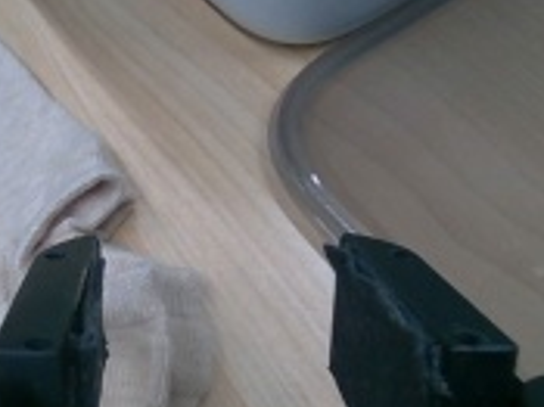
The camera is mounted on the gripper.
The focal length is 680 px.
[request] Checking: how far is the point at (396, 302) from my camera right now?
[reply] 8.3 centimeters
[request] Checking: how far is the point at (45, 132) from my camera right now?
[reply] 20.0 centimeters
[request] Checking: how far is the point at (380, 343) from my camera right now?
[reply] 8.5 centimeters
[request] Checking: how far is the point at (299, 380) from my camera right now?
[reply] 16.6 centimeters
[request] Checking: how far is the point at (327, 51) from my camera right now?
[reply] 21.0 centimeters
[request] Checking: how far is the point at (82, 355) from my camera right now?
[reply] 7.9 centimeters
